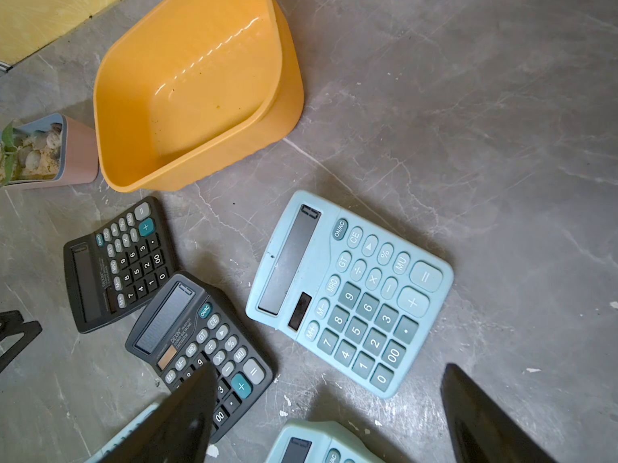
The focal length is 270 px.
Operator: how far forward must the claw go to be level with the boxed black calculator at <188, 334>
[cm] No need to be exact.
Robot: Approximately 15cm.
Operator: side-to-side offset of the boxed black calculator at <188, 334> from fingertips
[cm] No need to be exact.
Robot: 15cm to the left to line up with the boxed black calculator at <188, 334>.
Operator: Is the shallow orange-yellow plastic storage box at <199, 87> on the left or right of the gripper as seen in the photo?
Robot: Looks like left.
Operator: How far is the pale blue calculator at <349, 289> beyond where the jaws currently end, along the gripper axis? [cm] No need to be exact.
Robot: Estimated 12cm.
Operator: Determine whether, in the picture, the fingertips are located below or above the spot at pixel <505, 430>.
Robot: The fingertips appear above the spot at pixel <505, 430> in the picture.
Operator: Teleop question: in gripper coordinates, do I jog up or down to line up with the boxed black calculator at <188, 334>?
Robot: For pointing at the boxed black calculator at <188, 334>, the required vertical shift in the gripper's frame is down.
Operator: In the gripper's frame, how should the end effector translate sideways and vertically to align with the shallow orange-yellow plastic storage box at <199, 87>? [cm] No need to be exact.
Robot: Aligning the claw with the shallow orange-yellow plastic storage box at <199, 87> in the gripper's own frame takes 16cm to the left and 8cm up.
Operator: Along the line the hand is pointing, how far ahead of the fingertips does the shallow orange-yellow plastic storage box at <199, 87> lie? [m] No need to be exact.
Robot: The shallow orange-yellow plastic storage box at <199, 87> is 0.32m ahead.
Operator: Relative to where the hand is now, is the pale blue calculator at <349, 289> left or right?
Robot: Right, judging by the image.
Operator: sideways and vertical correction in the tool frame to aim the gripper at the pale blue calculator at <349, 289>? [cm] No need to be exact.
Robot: To line the gripper up with the pale blue calculator at <349, 289> in its own frame, it should move 2cm to the right and 6cm down.
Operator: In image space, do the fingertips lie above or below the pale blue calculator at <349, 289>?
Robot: The fingertips appear below the pale blue calculator at <349, 289> in the 2D image.
